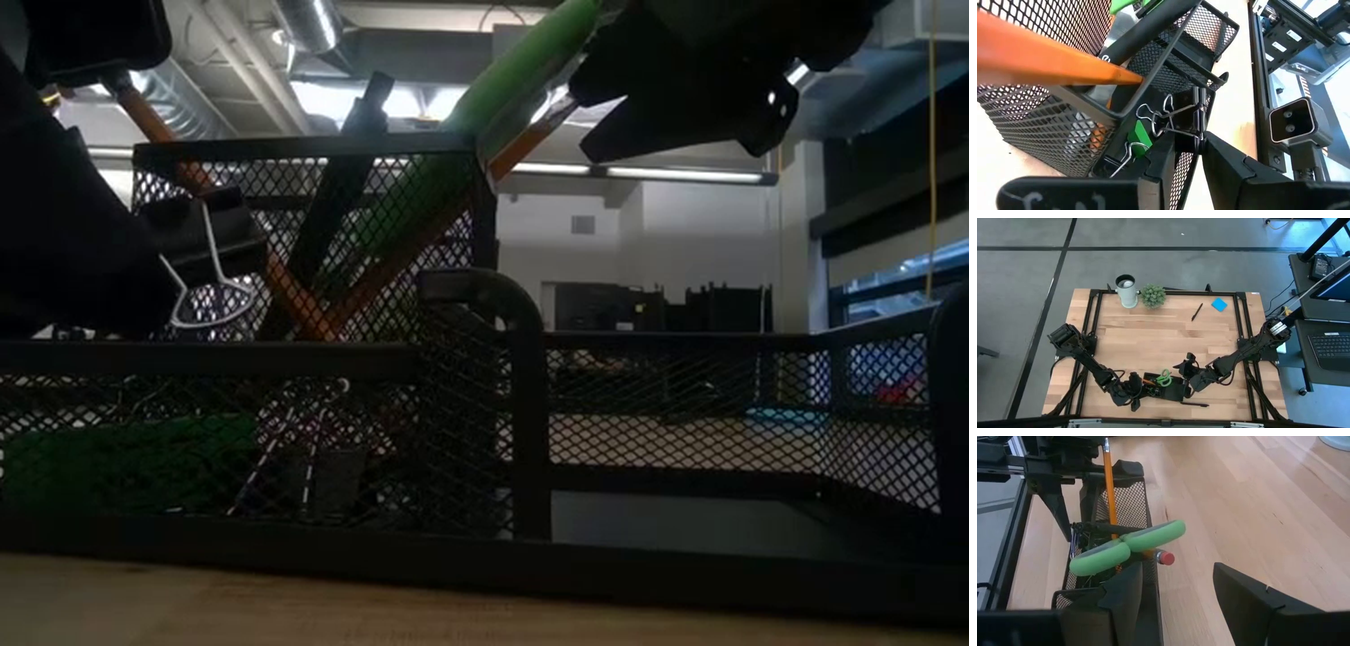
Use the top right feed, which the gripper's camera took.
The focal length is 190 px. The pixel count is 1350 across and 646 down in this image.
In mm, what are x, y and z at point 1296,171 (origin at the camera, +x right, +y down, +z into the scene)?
(126, 62, 179)

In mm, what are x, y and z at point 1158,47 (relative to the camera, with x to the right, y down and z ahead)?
(-7, -65, 206)

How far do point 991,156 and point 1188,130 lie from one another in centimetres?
11.2

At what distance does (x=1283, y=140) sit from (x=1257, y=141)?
1.21 inches

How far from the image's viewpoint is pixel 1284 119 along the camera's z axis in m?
0.203

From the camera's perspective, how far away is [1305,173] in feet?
0.563

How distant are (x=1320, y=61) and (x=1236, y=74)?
1.370 meters

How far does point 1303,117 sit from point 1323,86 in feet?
8.495

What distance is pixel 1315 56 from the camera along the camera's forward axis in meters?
1.249

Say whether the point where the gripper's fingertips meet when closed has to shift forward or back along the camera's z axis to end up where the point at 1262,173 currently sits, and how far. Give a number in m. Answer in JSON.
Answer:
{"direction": "back", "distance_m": 0.049}

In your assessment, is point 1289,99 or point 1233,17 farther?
point 1289,99

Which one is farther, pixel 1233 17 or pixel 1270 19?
pixel 1270 19

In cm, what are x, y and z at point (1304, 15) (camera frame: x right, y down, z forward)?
(36.9, -24.1, 49.5)

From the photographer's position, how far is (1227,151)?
0.252ft

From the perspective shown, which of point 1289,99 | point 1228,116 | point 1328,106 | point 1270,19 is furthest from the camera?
point 1328,106

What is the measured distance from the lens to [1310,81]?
4.360 ft

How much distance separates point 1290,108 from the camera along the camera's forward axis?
203 mm

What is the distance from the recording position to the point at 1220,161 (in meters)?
0.075

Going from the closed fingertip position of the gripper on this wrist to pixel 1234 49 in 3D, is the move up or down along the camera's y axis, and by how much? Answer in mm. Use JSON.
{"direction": "up", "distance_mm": 112}

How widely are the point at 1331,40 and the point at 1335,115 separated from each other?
6.471 feet

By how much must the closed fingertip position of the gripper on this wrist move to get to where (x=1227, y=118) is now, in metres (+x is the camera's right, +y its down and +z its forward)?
(0.061, -0.006, 0.107)

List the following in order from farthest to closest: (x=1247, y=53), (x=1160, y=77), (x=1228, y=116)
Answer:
1. (x=1247, y=53)
2. (x=1228, y=116)
3. (x=1160, y=77)

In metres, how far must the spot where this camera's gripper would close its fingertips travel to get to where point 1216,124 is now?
0.105

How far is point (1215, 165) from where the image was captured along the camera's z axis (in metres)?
0.080

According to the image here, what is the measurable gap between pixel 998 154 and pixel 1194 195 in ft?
0.443

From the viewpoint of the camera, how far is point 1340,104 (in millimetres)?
2125

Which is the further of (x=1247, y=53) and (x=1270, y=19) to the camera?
(x=1270, y=19)
